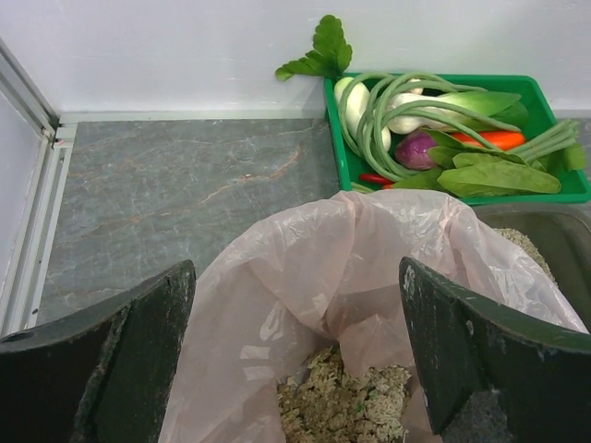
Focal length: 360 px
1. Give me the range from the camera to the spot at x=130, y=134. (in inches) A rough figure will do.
The camera is 22 in from the spot at x=130, y=134.
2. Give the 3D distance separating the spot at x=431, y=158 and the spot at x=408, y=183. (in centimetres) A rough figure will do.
roughly 5 cm
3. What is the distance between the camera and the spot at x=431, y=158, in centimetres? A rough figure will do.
I'd say 50 cm.
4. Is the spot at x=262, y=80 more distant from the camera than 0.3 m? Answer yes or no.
Yes
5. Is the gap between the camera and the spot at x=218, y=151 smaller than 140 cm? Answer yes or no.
Yes
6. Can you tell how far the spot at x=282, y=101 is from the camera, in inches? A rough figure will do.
The depth is 24 in.
